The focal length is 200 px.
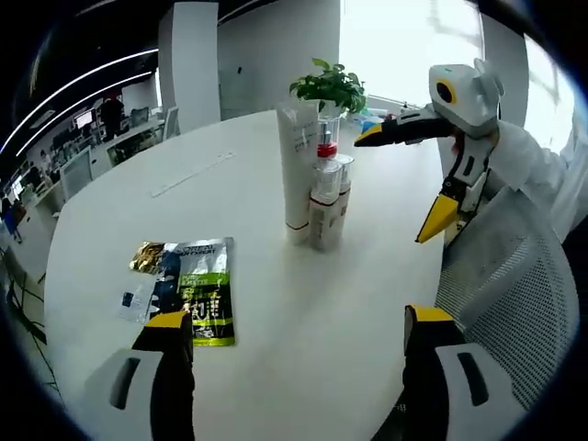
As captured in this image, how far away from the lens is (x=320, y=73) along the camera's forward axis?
1967mm

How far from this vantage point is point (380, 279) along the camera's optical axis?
230 mm

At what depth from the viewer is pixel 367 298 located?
0.693 ft

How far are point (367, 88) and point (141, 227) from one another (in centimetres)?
249.1

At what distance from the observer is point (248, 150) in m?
0.570

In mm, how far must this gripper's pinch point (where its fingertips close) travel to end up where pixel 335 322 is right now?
100

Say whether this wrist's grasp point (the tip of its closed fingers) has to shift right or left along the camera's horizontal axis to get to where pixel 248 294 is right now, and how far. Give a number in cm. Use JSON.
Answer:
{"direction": "left", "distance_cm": 5.6}

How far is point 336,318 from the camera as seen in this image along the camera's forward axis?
0.635ft

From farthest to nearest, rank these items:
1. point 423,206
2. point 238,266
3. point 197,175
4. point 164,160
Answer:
point 164,160 > point 197,175 > point 423,206 > point 238,266

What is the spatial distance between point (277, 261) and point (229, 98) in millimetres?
3628

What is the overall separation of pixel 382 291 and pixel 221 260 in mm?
215

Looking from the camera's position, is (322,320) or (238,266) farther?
(238,266)

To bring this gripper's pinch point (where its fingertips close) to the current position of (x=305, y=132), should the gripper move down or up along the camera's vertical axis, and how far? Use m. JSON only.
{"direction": "up", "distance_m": 0.140}

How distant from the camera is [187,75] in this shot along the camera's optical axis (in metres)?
1.783

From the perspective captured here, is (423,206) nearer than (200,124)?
Yes

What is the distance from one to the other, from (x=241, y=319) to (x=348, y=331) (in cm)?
11.8

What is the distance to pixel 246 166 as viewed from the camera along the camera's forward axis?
47.7 centimetres

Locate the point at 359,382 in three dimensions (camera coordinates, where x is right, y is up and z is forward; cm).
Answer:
(6.1, -16.0, 13.4)

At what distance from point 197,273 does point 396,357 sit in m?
0.263

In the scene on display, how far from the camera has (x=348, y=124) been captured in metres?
0.862

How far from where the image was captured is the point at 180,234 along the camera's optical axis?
11.26 inches

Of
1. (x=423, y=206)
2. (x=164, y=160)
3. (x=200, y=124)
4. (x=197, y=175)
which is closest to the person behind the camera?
(x=423, y=206)

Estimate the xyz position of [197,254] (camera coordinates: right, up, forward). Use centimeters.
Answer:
(-14.4, -5.0, 25.2)

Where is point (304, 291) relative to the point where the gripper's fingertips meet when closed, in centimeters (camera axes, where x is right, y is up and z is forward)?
(1.0, -3.4, 9.5)

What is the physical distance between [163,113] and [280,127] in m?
3.310

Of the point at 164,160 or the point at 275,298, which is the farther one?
the point at 164,160

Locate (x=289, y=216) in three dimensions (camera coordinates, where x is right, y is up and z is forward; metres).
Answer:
(-0.010, 0.005, 0.247)
